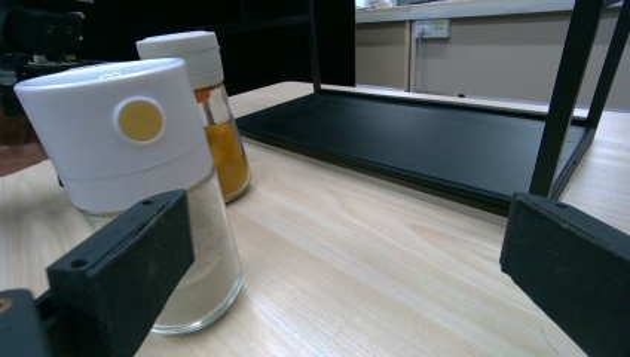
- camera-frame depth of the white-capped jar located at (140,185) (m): 0.128
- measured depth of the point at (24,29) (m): 0.256
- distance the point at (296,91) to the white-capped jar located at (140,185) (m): 0.532
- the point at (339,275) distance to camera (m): 0.197
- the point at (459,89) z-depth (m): 1.377
